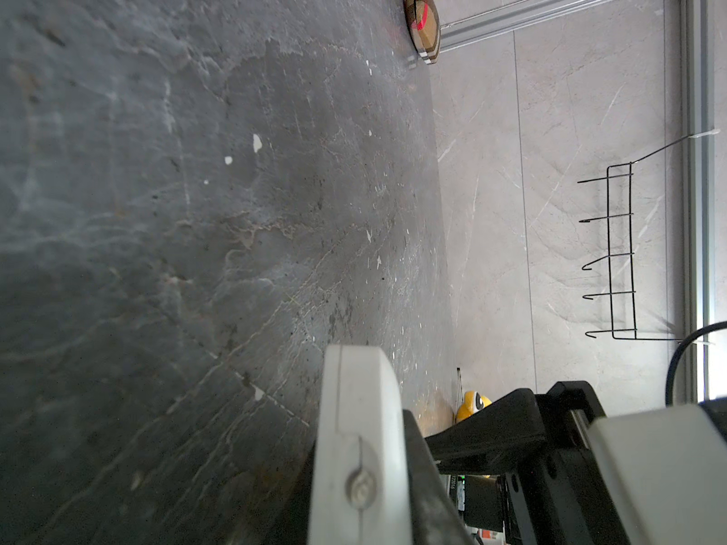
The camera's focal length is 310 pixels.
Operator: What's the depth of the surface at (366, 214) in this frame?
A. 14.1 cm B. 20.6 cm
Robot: B
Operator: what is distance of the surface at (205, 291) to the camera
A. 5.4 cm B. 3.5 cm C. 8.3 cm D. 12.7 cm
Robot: C
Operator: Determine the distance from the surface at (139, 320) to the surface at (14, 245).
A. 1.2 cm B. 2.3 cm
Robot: B
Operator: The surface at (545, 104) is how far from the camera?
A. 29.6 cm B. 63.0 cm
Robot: B
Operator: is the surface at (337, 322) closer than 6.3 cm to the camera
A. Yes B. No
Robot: B
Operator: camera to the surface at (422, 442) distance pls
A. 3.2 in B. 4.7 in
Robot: A
